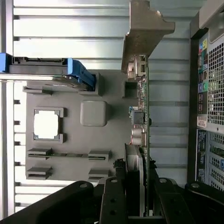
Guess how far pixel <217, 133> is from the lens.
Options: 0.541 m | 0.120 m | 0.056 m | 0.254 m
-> 0.254 m
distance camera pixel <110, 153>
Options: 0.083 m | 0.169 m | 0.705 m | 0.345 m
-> 0.345 m
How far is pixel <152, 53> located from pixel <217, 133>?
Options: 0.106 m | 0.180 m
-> 0.180 m
